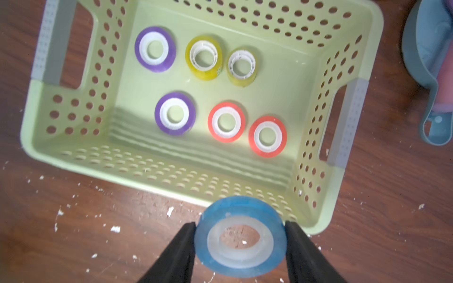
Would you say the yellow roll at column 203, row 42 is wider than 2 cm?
yes
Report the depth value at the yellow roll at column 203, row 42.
21.6 cm
